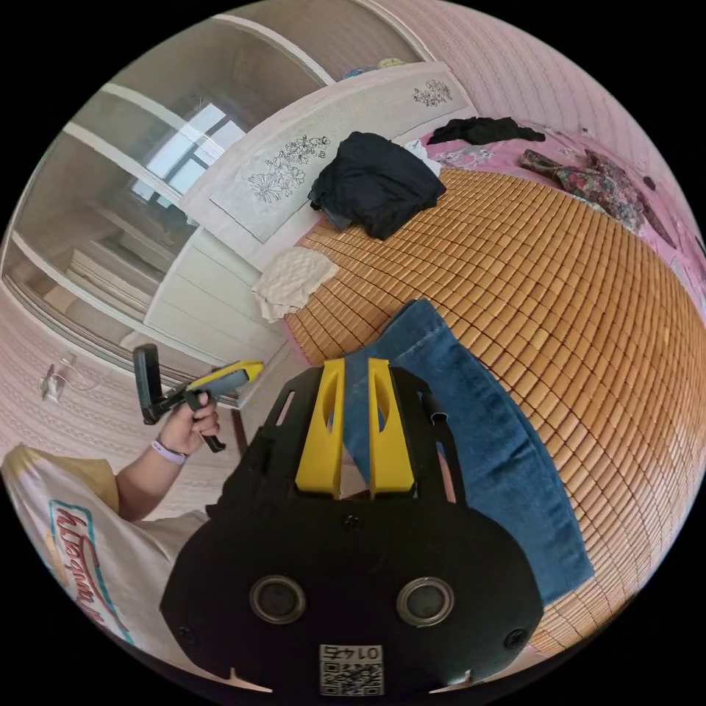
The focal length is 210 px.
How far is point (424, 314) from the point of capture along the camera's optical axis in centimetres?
30.3

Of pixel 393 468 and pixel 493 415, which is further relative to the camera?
pixel 493 415

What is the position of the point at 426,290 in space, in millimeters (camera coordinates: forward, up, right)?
(385, 141, 145)

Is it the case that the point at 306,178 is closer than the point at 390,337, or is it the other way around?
the point at 390,337

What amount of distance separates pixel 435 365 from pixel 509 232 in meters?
0.37

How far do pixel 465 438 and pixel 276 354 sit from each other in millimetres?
1401

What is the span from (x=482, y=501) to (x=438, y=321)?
0.26 meters

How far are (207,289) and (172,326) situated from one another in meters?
0.33

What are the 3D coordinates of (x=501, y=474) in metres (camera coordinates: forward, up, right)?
(0.199, -0.146, 0.189)

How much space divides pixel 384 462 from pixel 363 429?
0.26 metres

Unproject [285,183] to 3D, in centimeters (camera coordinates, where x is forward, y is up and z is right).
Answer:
(64.6, 74.5, -29.1)

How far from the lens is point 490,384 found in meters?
0.24

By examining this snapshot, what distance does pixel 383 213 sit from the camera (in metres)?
0.51

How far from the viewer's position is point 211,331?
42.26 inches

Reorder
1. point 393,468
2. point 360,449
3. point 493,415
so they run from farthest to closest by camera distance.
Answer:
point 360,449
point 493,415
point 393,468

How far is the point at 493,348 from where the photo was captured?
28.3 cm

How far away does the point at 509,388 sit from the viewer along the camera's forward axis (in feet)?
0.82

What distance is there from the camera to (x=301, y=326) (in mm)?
552

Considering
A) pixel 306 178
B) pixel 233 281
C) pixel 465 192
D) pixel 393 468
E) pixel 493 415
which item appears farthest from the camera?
pixel 233 281

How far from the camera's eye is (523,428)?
199 mm

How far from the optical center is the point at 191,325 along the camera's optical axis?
0.98 meters

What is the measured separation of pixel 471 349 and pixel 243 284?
3.748ft

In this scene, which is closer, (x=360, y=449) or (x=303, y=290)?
(x=360, y=449)
